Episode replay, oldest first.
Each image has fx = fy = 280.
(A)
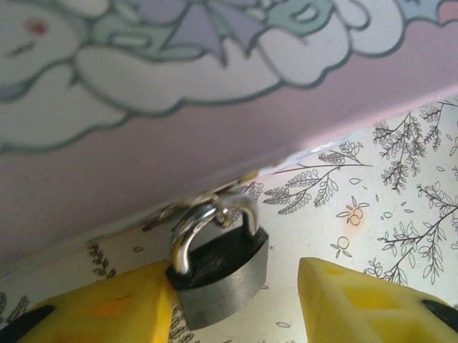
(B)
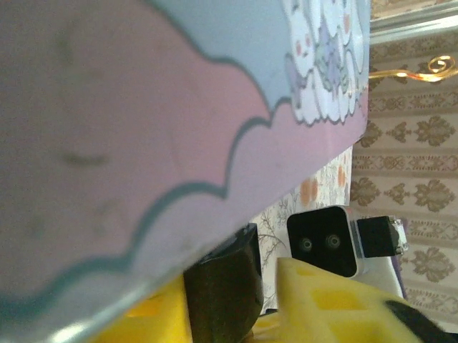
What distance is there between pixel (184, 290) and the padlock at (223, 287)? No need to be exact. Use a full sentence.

As the crow flies, pixel (184, 290) to the padlock at (223, 287) is 11mm.

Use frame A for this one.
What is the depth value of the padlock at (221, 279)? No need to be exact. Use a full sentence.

Judging by eye, the padlock at (221, 279) is 81mm from the camera.

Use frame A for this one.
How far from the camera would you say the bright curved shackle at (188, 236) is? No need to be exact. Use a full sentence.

The range from the camera to the bright curved shackle at (188, 236) is 77mm.

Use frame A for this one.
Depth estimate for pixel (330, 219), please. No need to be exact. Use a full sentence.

The camera depth at pixel (330, 219) is 124mm.

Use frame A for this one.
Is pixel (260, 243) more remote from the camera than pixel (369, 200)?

no

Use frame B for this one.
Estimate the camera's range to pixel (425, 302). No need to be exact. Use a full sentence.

From where the picture was taken, pixel (425, 302) is about 551mm away.

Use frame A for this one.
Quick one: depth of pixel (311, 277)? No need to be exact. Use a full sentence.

The camera is separated from pixel (311, 277) by 79mm.

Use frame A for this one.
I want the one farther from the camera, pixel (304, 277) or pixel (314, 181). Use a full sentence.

From the camera's viewpoint, the farther of pixel (304, 277) and pixel (314, 181) is pixel (314, 181).

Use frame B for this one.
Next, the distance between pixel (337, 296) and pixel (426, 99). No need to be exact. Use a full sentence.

The Euclidean distance from pixel (337, 296) to pixel (426, 99) measures 709mm.

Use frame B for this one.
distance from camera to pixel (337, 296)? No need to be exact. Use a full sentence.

Pixel (337, 296) has a depth from the camera of 70mm.

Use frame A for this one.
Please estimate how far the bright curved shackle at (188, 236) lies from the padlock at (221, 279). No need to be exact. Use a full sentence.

The segment joining the bright curved shackle at (188, 236) and the padlock at (221, 279) has a length of 17mm.

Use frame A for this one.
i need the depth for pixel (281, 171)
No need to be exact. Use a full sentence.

Pixel (281, 171) sits 123mm from the camera.

